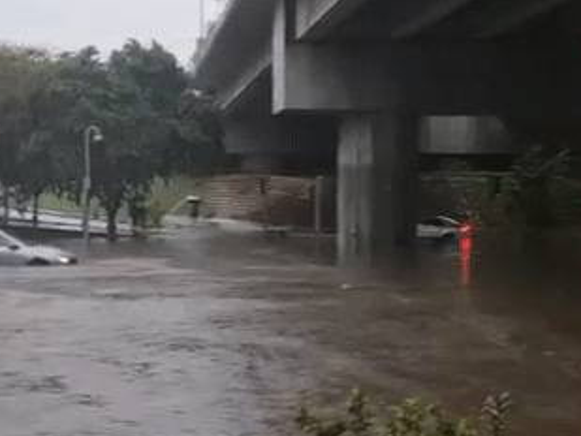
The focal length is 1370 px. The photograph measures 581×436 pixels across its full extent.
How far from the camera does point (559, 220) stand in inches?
2112

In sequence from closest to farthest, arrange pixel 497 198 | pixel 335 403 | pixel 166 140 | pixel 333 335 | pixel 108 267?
pixel 335 403
pixel 333 335
pixel 108 267
pixel 497 198
pixel 166 140

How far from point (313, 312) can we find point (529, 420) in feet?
37.7

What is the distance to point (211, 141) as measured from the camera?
69.6 m

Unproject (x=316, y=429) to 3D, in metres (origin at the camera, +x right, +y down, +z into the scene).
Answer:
(0.13, 1.04, 6.72)

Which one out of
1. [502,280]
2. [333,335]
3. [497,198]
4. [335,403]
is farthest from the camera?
[497,198]

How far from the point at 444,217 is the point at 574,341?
139ft

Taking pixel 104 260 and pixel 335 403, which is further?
pixel 104 260

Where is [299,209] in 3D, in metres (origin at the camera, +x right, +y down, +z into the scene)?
(0.51, -0.46, 75.45)

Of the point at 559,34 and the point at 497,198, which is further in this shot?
the point at 497,198

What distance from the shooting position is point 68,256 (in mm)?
42600

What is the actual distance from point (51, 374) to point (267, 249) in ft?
120

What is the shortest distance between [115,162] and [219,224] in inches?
676

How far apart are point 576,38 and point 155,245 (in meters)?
20.5

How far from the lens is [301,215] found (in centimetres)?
7508

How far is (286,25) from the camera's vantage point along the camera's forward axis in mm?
39963

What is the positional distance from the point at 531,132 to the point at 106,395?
160 feet

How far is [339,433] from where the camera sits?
678cm

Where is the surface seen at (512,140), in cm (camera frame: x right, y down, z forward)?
(1034, -364, 6484)

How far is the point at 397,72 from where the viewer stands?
41.3 meters

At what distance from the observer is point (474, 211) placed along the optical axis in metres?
56.8

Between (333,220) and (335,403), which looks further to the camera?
(333,220)

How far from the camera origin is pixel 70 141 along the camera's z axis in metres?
61.2
